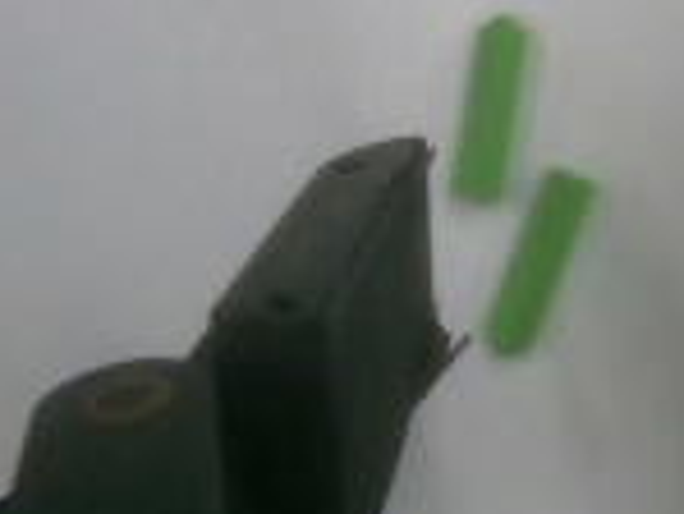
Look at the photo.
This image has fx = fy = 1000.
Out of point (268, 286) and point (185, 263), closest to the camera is point (268, 286).
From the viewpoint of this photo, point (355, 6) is 139 millimetres away.
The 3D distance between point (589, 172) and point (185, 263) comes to 56 millimetres.
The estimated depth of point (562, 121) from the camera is 132 millimetres.
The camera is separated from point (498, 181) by 132 millimetres.
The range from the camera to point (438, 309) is 133 millimetres.
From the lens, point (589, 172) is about 131 millimetres away.
